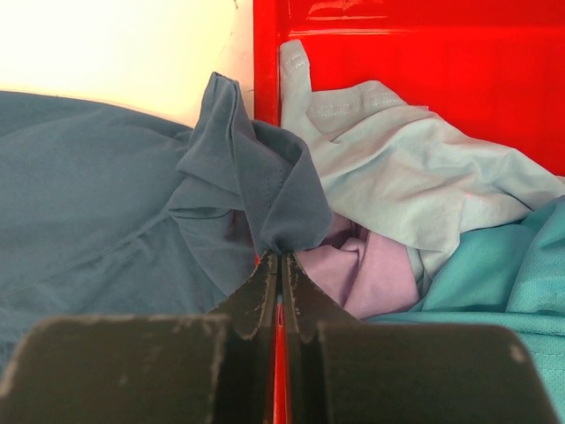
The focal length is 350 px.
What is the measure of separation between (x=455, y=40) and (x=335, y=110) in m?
0.108

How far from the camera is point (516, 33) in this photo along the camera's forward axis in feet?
0.857

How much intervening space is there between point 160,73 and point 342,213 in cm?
18.1

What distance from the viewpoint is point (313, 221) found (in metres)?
0.148

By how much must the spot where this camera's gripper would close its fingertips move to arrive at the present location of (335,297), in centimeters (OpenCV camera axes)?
(3.9, 4.1, 10.1)

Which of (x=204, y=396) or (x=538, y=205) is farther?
(x=538, y=205)

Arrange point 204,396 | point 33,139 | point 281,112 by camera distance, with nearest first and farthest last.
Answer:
point 204,396, point 281,112, point 33,139

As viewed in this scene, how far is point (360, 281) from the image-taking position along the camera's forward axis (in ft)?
0.745

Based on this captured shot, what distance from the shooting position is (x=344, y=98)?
26.4 centimetres

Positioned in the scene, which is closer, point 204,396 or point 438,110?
point 204,396

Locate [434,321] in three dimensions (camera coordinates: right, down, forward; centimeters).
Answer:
(9.2, 6.4, 20.8)

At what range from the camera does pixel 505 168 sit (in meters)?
0.229

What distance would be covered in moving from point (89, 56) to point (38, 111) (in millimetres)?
60

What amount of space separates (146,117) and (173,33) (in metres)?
0.069

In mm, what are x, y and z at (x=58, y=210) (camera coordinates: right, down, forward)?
(-184, -5, 280)

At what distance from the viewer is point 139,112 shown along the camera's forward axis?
0.270 meters

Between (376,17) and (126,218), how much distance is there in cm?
24.2

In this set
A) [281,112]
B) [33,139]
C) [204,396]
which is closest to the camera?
[204,396]

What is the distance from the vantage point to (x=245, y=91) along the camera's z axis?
272 millimetres

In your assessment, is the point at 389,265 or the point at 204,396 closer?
the point at 204,396

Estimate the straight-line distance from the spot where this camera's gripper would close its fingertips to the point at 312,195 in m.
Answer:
0.030

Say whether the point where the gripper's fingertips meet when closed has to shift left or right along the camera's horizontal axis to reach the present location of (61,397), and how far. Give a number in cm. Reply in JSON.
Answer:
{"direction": "left", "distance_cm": 1.8}

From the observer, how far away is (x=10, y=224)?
11.25 inches

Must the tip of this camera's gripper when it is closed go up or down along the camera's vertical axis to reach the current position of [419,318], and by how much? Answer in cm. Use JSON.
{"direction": "down", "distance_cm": 4.6}

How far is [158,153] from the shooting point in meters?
0.256

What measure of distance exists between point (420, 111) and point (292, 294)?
8.01 inches

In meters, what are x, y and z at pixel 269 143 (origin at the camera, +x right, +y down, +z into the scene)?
(-0.007, -0.036, 0.172)
